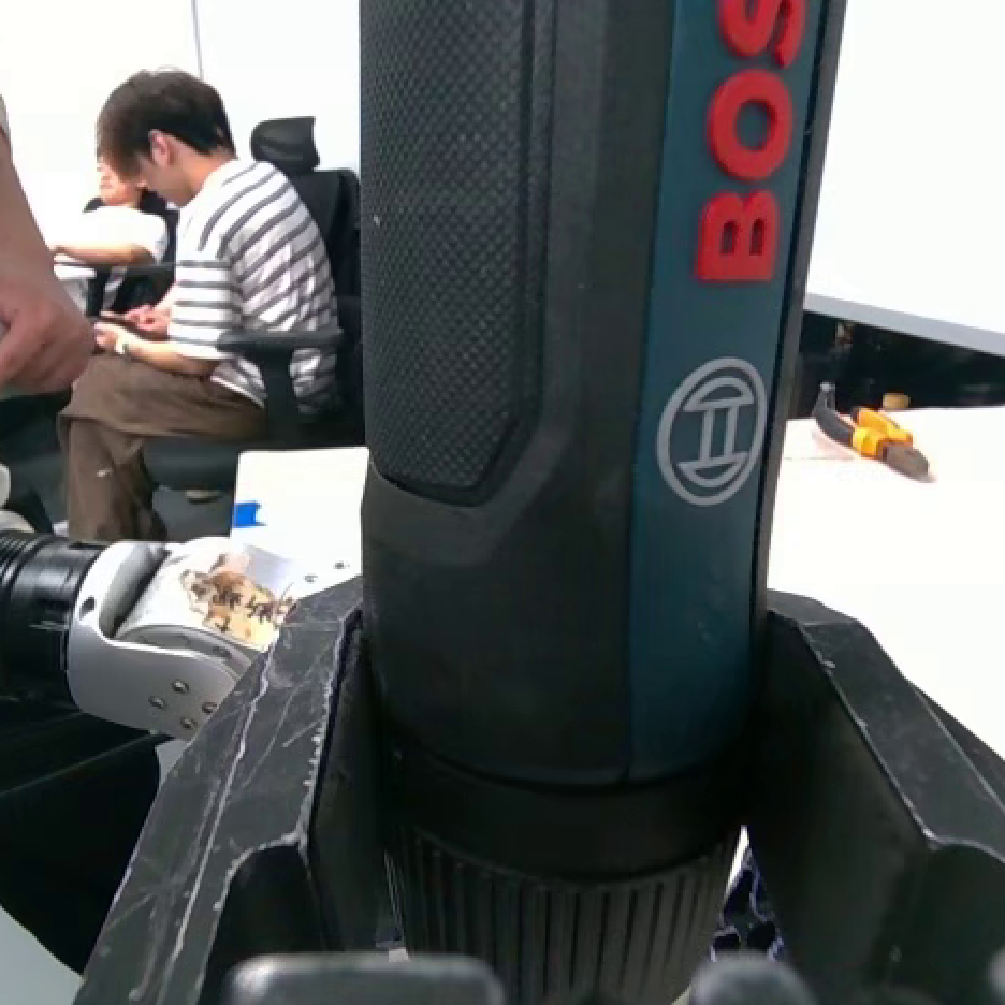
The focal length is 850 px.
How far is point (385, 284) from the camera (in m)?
0.066
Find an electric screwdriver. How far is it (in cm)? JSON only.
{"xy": [593, 170], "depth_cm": 5.5}
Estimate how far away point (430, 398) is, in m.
0.065
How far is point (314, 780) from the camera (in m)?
0.060
